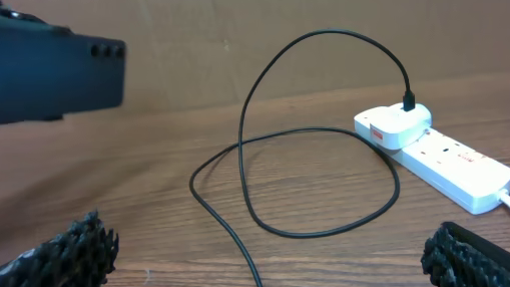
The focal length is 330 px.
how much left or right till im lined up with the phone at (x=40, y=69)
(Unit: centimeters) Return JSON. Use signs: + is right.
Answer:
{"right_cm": -20.5}
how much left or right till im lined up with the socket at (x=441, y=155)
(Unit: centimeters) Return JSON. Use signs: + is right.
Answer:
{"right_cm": 17.6}
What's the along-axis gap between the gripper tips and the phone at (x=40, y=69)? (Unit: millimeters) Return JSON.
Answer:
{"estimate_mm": 195}
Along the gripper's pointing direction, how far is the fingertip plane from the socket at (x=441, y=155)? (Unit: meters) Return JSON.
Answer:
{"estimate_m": 0.233}
